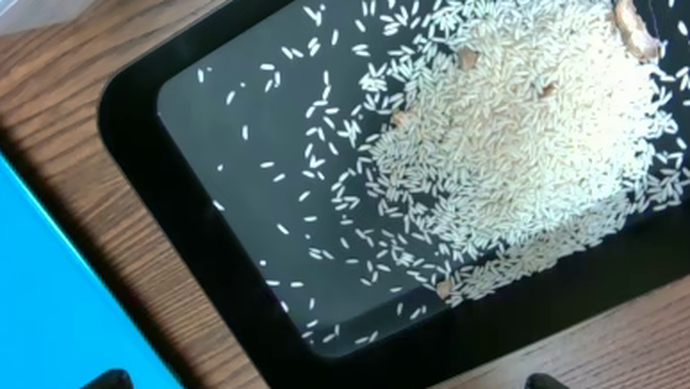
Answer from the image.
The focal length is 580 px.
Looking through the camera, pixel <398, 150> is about 27.2 centimeters away.
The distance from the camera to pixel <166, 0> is 26.0 centimeters.
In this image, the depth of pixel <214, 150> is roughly 27.6 centimeters.
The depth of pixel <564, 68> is 25.5 centimeters.
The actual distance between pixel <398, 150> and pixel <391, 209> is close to 2.9 centimeters.
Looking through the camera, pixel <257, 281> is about 29.3 centimeters away.
